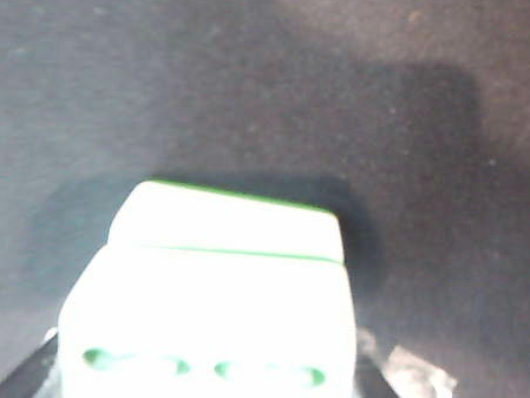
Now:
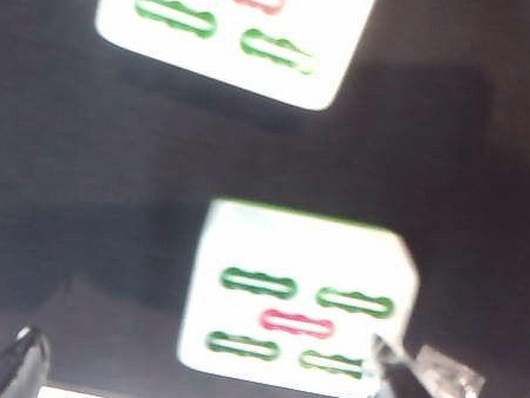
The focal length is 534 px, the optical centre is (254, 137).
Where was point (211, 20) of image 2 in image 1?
out of view
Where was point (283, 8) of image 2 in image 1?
out of view
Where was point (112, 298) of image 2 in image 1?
out of view
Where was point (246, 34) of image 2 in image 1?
out of view
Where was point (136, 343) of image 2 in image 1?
out of view
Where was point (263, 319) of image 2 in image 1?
out of view
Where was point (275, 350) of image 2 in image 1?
out of view
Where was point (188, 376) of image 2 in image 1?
out of view
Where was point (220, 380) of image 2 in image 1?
out of view
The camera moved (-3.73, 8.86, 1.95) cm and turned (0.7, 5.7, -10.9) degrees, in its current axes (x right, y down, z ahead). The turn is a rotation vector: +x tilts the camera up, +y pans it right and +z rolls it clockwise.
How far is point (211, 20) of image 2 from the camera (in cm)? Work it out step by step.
In image 1: out of view, so can't triangulate
Depth by eye ≈ 9.5 cm
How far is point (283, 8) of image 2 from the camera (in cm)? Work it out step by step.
In image 1: out of view, so can't triangulate
Depth by eye ≈ 9.4 cm
